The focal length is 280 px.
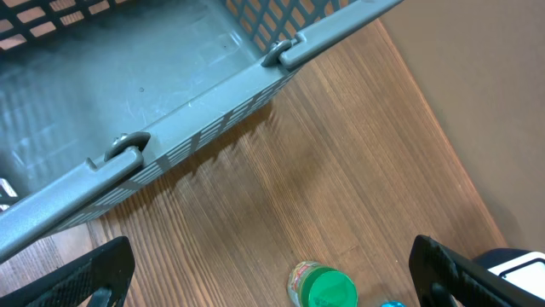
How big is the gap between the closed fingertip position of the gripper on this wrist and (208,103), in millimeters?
89

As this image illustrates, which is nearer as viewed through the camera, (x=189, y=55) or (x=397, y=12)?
(x=189, y=55)

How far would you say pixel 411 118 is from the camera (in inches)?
21.11

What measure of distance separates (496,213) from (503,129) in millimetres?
175

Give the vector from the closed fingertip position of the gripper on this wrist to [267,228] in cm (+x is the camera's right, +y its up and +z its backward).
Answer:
(-0.7, -7.9, -31.9)

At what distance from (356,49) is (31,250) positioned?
23.43 inches

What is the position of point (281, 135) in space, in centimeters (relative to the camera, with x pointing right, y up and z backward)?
(1.4, 3.1, -45.5)

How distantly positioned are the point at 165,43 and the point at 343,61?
1.036 ft

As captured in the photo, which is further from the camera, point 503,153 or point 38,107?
point 503,153

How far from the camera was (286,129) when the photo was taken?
1.509 ft

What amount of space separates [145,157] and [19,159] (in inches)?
12.17

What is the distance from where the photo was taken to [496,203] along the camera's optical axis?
52.5cm

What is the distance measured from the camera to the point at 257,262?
15.75 inches

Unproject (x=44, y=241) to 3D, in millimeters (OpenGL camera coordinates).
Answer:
(-284, -109, -339)

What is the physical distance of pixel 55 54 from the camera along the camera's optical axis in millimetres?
359

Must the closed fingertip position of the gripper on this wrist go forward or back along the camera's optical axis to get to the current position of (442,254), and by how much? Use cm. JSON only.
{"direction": "back", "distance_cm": 1.7}

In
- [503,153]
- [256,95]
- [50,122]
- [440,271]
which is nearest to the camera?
[440,271]

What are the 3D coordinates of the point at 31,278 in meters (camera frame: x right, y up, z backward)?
(-0.289, -0.149, -0.328)

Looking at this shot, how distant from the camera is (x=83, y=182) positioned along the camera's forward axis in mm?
118

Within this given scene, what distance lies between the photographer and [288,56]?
157 millimetres

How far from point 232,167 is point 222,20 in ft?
0.77

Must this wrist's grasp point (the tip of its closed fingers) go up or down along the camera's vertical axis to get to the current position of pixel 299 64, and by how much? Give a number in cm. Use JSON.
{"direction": "up", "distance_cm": 8.7}

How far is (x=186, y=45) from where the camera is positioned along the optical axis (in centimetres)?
41.2

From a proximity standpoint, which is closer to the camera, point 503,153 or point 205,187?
point 205,187

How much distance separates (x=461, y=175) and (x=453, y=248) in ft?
0.47

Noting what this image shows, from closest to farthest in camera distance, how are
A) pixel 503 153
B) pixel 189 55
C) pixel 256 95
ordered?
1. pixel 256 95
2. pixel 189 55
3. pixel 503 153

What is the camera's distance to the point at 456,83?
0.50 m
